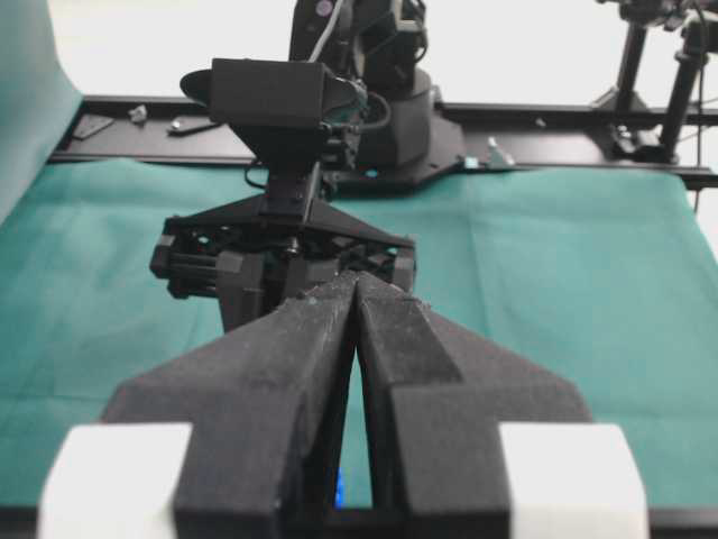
Please identify which of the surface at (657, 183) and the black frame rail seen at (561, 112) is nearest the camera. Reply in plain English. It looks like the surface at (657, 183) is nearer.
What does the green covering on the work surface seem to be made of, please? It seems to be made of fabric.
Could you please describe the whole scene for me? A dark robot arm with a gripper reaches over a work surface covered by a creased green cloth, with a dark frame running along the back. In the foreground, the camera's own dark gripper fingers with white parts on their outer sides point into the scene, and a small bit of something blue shows between them. A few small items rest on the frame at the back, and the background beyond it is bright and pale.
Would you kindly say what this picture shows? It shows a dark robot arm and gripper above a green cloth-covered work surface, seen from between the dark fingers of another gripper.
How far off is the surface at (269, 227) from whoever took this picture? Reply in plain English. Close to 36.3 centimeters.
